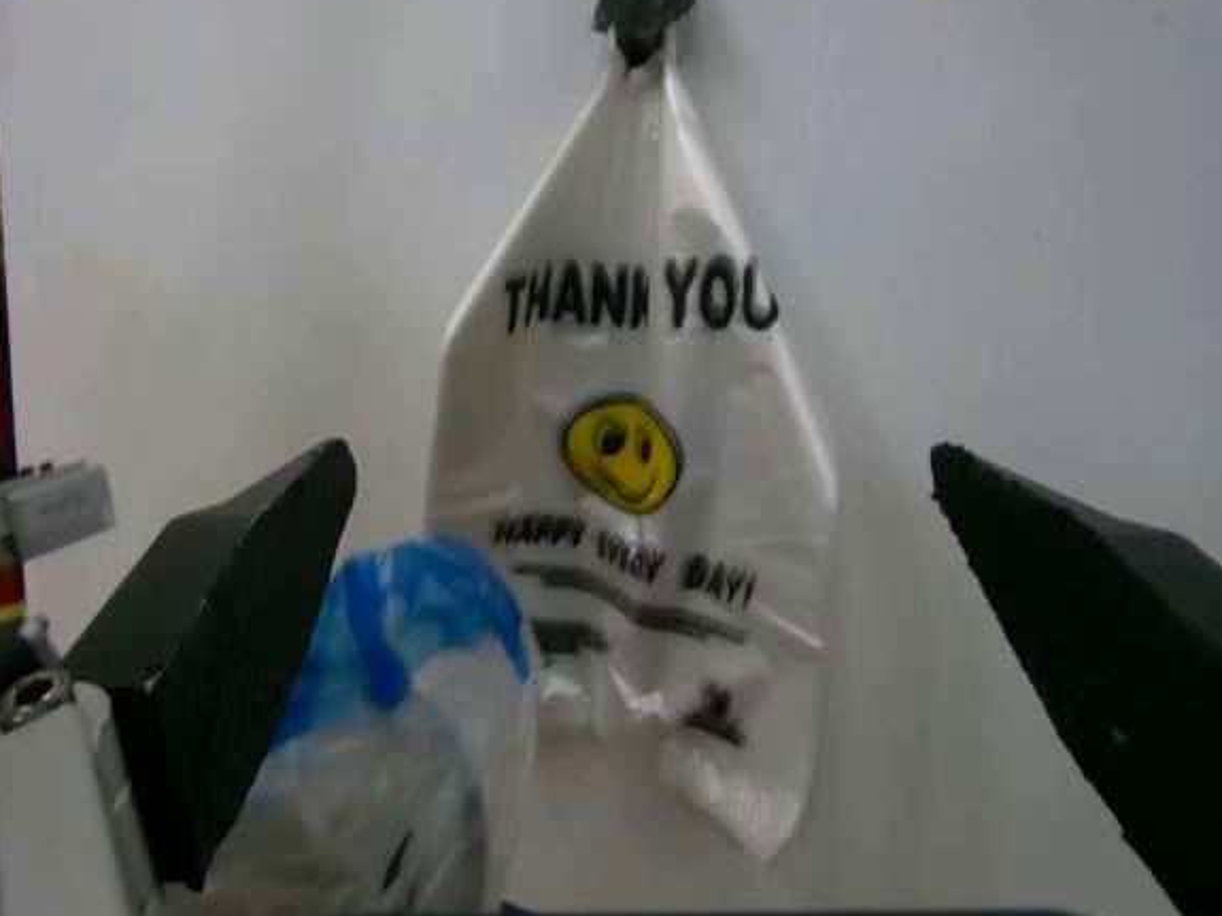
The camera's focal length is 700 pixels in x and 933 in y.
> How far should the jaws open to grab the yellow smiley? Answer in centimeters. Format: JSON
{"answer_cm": 8.6}
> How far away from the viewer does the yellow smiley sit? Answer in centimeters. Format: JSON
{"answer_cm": 51.2}
